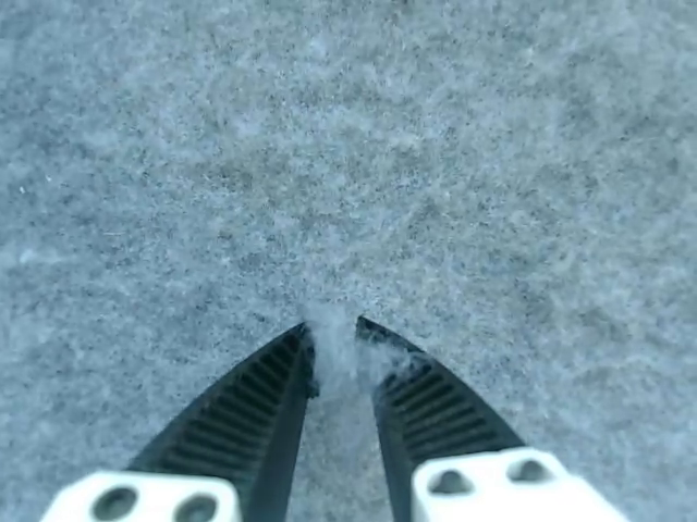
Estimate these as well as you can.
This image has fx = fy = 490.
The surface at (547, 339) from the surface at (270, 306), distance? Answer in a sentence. That's roughly 75mm.
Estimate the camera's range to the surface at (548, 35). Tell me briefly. Maybe 140mm.
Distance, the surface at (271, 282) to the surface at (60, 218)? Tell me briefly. Approximately 65mm.
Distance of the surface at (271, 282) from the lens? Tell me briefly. Around 138mm.
